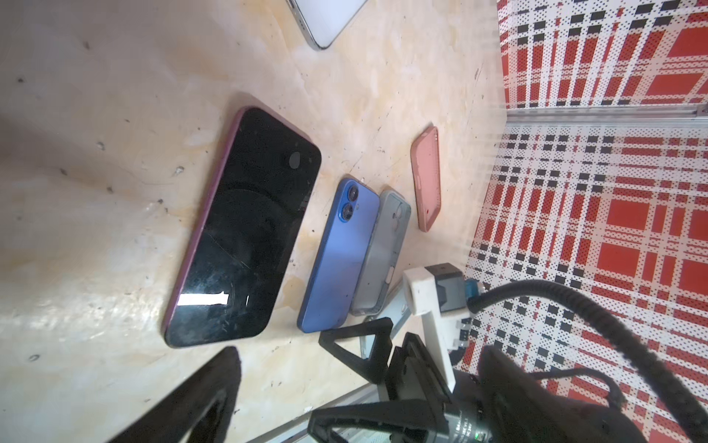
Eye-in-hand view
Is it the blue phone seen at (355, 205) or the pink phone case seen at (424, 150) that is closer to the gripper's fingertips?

The blue phone.

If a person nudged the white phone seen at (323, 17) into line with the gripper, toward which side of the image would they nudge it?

Right.

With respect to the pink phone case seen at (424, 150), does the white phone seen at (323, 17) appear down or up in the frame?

Up.

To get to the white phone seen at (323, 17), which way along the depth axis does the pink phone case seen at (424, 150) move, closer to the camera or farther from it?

Closer.

